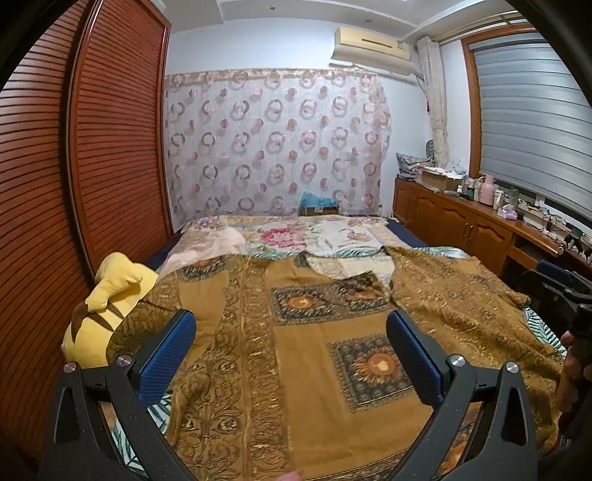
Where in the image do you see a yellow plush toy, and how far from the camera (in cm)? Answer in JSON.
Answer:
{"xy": [107, 296], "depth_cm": 40.7}

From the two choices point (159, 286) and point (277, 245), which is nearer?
point (159, 286)

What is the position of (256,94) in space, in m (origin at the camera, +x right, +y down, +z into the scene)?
(-0.315, -1.413, 1.745)

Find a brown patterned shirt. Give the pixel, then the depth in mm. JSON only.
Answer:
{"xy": [315, 352], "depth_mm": 248}

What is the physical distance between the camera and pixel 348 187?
2184 mm

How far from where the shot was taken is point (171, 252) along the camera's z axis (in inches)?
37.51

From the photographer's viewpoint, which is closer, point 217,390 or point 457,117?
point 217,390

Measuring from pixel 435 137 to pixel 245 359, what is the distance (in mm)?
2516

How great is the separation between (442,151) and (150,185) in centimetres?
244.2

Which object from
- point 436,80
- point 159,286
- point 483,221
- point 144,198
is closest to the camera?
point 159,286

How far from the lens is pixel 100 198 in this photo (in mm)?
589

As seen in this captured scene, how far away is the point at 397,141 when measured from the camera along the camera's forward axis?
2052 mm

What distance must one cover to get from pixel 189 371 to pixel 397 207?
8.118ft

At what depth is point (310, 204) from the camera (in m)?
2.105

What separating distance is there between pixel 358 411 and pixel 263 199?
2.109 meters

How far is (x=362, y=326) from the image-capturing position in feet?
0.947

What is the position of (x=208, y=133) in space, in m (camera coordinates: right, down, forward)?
(-0.761, -1.077, 1.844)

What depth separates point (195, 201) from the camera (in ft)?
6.870

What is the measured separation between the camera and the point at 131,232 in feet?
2.707
